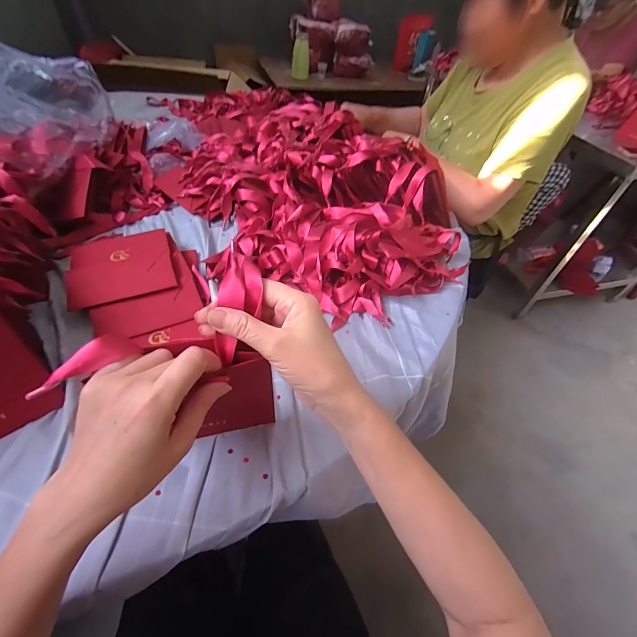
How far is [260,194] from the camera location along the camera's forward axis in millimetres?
556

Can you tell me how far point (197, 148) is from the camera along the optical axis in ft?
2.372

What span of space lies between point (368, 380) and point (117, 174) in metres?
0.601

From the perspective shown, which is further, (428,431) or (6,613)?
(428,431)

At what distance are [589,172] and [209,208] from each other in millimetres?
2524

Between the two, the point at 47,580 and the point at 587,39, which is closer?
the point at 47,580

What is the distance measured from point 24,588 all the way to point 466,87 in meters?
1.076

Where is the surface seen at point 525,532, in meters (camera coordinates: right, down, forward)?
(0.644, 0.671, 0.999)

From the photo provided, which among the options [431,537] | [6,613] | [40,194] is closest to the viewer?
[6,613]

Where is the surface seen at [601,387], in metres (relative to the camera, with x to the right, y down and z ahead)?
(1.281, 0.322, 1.501)

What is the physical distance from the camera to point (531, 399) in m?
1.354

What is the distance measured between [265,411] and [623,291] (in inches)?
86.03

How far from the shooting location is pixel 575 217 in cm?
218.6

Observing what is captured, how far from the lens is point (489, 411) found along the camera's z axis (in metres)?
1.323

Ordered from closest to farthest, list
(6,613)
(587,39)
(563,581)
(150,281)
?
(6,613)
(150,281)
(563,581)
(587,39)

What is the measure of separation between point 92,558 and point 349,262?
1.413 ft

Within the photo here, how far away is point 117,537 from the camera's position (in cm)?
27.1

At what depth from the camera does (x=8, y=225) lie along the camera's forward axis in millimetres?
431

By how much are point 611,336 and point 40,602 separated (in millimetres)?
2187

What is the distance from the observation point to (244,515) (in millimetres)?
295

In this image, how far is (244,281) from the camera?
0.251 metres

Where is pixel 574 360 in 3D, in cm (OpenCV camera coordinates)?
(121.4, 20.5, 157.4)

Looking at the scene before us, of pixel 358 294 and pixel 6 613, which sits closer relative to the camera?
pixel 6 613
